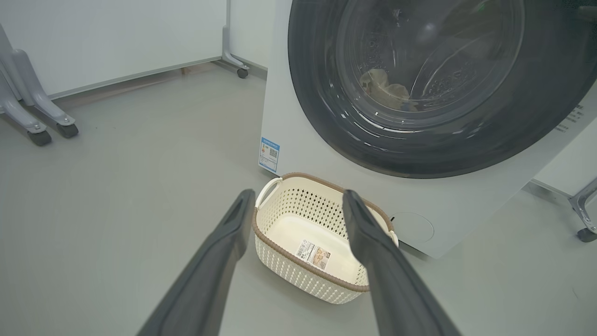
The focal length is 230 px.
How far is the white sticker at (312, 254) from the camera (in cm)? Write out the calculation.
True size: about 8.1 cm
Opposite edges: (299, 247), (328, 262)
Size in the image = sqrt((328 - 299)^2 + (262 - 247)^2) = 33 px
Distance from the camera = focal length * true size / size in the image = 230 * 8.1 / 33 = 56.5 cm
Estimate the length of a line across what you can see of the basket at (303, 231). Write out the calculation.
True size: about 28.5 cm
Opposite edges: (287, 174), (322, 299)
Size in the image = sqrt((322 - 287)^2 + (299 - 174)^2) = 130 px
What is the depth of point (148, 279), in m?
0.476
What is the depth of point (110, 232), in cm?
53.9
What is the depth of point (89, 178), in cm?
64.6
